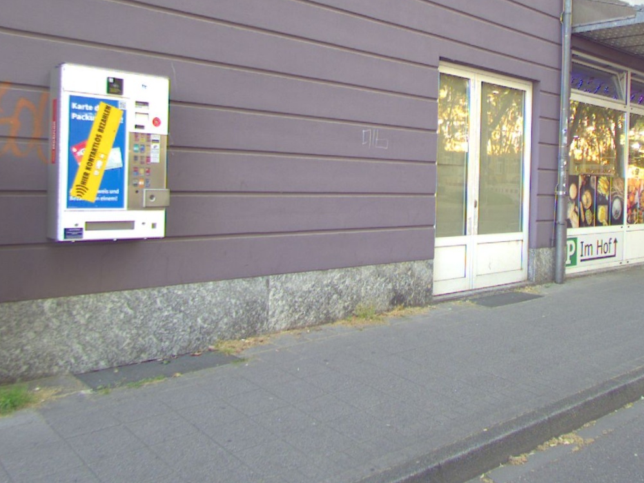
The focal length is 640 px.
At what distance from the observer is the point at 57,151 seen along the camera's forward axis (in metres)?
3.99

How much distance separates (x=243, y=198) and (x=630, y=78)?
7.24 meters

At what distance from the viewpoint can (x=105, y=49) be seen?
13.8 ft

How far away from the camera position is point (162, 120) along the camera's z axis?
4230 millimetres

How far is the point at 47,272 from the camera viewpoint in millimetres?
4139

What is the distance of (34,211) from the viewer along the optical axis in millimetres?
4045

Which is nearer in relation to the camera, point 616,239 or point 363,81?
point 363,81

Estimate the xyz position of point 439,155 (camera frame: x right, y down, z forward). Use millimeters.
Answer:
(1248, -875, 6652)

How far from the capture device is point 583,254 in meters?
8.74

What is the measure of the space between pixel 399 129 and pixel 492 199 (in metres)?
1.90

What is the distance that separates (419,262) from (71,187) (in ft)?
11.7

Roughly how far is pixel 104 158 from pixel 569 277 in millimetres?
6228

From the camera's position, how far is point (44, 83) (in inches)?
158

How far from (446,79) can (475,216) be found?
4.99 ft

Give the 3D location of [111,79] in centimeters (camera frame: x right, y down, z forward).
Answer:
(-129, -96, 394)

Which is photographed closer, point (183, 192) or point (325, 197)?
point (183, 192)

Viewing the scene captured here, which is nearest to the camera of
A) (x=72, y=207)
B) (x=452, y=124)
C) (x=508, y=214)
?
(x=72, y=207)

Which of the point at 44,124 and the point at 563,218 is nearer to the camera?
the point at 44,124

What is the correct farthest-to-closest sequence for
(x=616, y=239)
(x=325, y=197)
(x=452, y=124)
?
(x=616, y=239) > (x=452, y=124) > (x=325, y=197)

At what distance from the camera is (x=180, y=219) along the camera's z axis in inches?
184

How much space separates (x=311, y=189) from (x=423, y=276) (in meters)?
1.69

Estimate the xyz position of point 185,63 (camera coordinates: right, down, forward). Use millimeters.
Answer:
(-980, -1236, 4594)

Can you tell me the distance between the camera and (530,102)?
766cm
